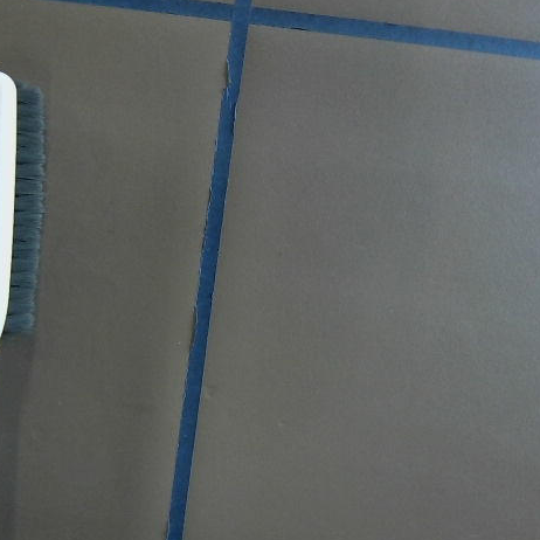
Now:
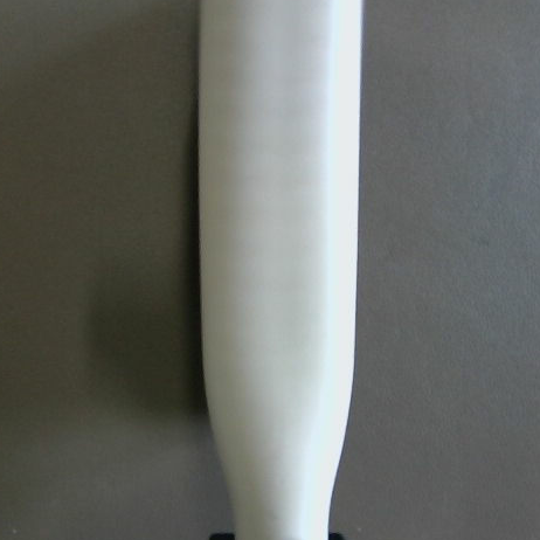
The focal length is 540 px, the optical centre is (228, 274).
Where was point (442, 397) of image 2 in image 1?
[97, 321]
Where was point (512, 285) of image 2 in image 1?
[129, 254]
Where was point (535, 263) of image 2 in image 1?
[140, 241]
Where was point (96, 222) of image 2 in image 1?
out of view
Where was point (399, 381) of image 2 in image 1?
[72, 313]
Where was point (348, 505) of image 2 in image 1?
[51, 387]
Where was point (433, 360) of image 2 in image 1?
[90, 300]
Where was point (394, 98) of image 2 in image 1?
[53, 155]
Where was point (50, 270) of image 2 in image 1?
out of view
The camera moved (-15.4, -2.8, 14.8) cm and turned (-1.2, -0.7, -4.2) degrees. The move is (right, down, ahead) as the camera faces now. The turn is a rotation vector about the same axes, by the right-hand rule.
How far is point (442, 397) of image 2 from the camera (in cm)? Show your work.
In image 1: (97, 321)
Lens distortion: small
Without the rotation = (97, 321) rotated by (1.2, 0.7, 4.2) degrees = (101, 300)
Disparity in x = 101 - 442 = -341 px
Pixels from centre = 101 - 228 = -127 px
Depth = (focal length · move right - pixels from centre · move ahead) / disparity = (540 · (-15.4) - (-127) · 14.8) / (-341) = (-8316 - (-1879.6)) / (-341) = -6436.4 / (-341) = 18.9 cm
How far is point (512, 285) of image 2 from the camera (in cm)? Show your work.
In image 1: (129, 254)
Lens distortion: small
Without the rotation = (129, 254) rotated by (1.2, 0.7, 4.2) degrees = (138, 236)
Disparity in x = 138 - 512 = -374 px
Pixels from centre = 138 - 228 = -90 px
Depth = (focal length · move right - pixels from centre · move ahead) / disparity = (540 · (-15.4) - (-90) · 14.8) / (-374) = (-8316 - (-1332)) / (-374) = -6984 / (-374) = 18.7 cm
